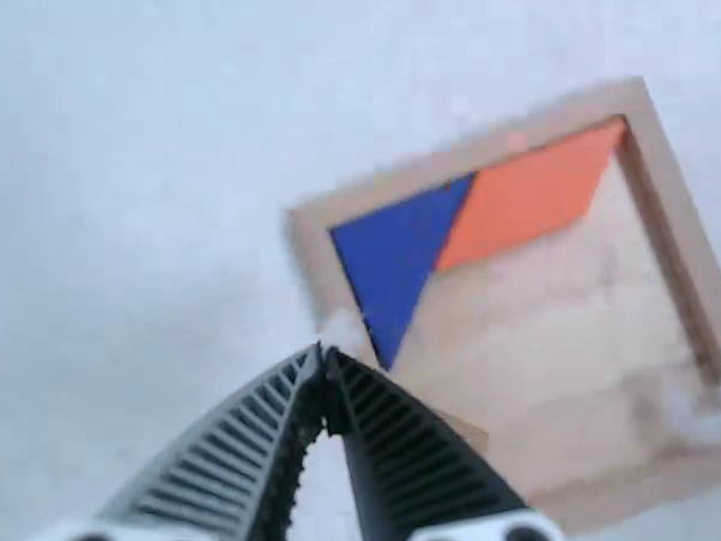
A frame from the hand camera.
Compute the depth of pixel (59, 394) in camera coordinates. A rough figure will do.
roughly 187 millimetres
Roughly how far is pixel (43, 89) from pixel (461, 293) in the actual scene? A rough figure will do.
roughly 158 millimetres
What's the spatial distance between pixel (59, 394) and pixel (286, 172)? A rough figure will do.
roughly 110 millimetres
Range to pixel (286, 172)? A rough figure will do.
roughly 180 millimetres
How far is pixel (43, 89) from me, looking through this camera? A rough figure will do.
roughly 185 millimetres
